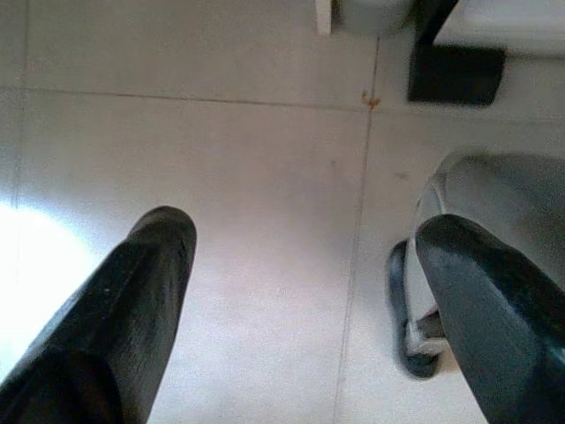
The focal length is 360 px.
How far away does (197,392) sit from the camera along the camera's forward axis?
587 mm

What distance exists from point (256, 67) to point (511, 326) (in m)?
0.570

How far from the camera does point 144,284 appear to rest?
6.4 centimetres

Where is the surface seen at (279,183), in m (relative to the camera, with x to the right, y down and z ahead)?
(-0.010, -0.043, 0.566)

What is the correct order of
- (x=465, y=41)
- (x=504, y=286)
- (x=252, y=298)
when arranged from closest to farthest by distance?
(x=504, y=286)
(x=465, y=41)
(x=252, y=298)

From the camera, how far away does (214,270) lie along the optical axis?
578 millimetres

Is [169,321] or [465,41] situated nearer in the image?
[169,321]

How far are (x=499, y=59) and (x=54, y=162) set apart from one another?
27.96 inches

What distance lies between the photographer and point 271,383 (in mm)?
575

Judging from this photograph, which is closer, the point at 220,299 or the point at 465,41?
the point at 465,41

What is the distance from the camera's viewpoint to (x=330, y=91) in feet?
1.826

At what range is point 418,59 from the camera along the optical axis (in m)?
0.510

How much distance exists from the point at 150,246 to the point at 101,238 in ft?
1.939

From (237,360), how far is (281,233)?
0.717ft

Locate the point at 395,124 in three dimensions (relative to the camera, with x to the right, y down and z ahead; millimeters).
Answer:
(165, -130, 544)

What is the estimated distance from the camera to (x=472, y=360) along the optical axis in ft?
0.252

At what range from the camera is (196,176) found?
22.73 inches

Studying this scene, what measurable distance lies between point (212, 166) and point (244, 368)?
329 millimetres

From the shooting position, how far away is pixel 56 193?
0.606m

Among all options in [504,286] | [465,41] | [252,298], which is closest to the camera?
[504,286]

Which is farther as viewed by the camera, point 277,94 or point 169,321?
point 277,94

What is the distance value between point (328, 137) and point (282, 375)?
0.384 metres

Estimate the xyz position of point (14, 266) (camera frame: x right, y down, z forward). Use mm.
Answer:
(-467, 96, 615)
